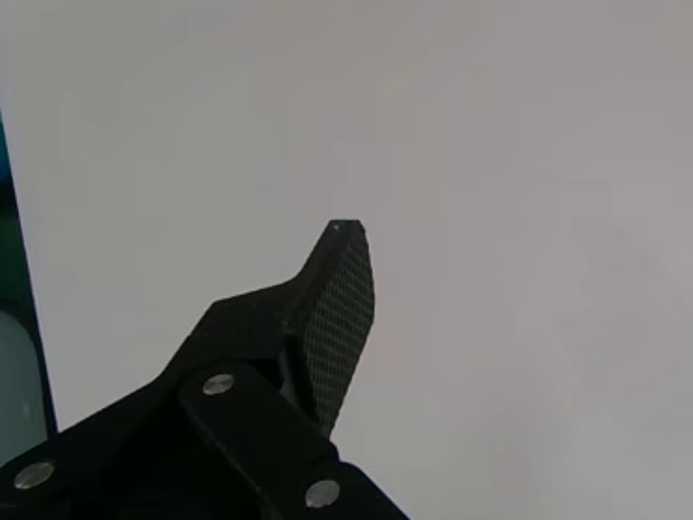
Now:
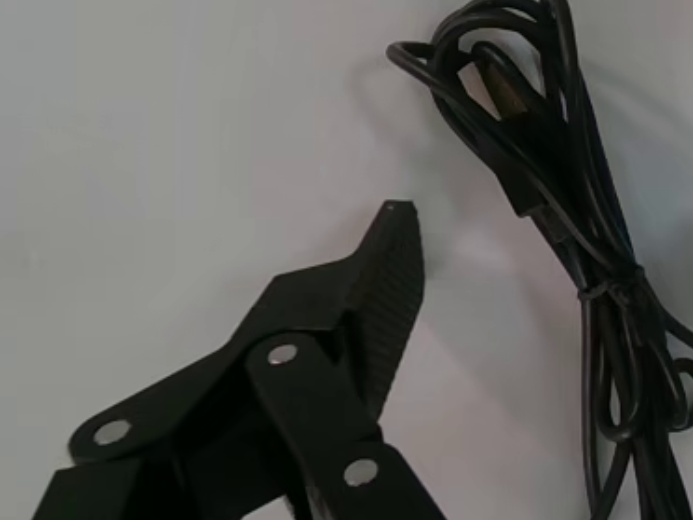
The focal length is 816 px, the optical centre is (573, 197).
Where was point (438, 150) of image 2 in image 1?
out of view
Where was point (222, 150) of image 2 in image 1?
out of view
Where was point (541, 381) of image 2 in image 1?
out of view
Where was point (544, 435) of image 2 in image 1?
out of view
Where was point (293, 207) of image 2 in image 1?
out of view
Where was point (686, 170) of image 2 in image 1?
out of view
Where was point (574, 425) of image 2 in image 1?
out of view
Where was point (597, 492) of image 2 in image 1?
out of view
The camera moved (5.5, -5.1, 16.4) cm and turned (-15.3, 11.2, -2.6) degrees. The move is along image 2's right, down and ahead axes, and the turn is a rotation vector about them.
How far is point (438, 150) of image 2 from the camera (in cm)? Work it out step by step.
In image 1: out of view, so can't triangulate
Depth by eye ≈ 17.0 cm
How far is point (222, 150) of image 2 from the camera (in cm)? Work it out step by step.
In image 1: out of view, so can't triangulate
Depth by eye ≈ 15.6 cm
